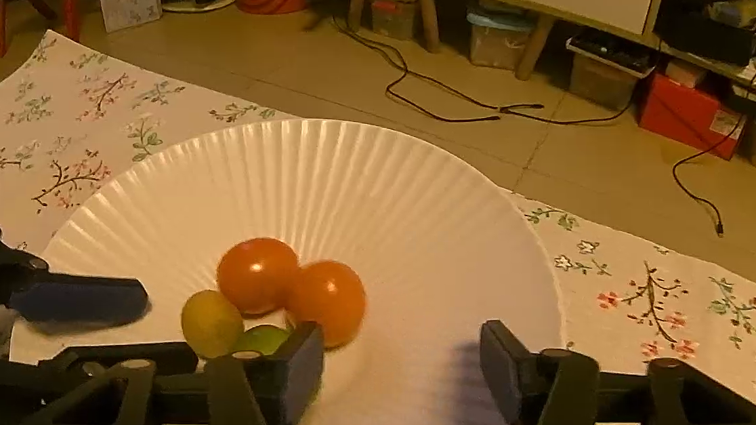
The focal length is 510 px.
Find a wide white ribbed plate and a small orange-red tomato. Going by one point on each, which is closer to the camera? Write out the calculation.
Wide white ribbed plate: at (437, 241), depth ~ 21.4 cm
Small orange-red tomato: at (256, 272), depth ~ 19.3 cm
Compare the depths: 19.3 < 21.4
Closer to the camera: small orange-red tomato
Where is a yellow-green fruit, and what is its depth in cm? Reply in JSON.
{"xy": [211, 321], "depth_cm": 17.7}
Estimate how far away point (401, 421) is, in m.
0.162
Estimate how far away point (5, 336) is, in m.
0.186
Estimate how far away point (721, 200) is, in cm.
81.5
